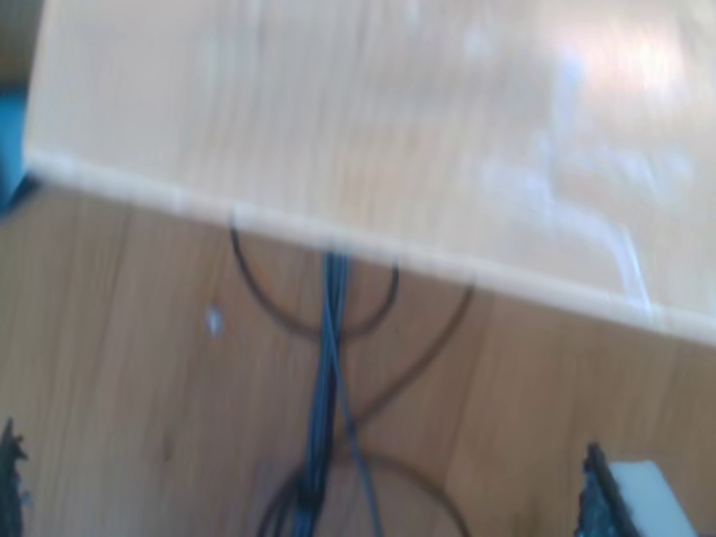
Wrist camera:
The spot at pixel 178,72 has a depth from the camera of 10 inches.
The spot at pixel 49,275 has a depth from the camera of 44 inches.
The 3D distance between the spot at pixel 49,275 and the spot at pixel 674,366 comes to 28 inches.
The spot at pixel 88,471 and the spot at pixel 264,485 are 8 inches apart.
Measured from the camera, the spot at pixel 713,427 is 44 inches away.
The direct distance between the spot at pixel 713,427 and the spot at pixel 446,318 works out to 12 inches.
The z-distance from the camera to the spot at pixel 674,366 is 44 inches.
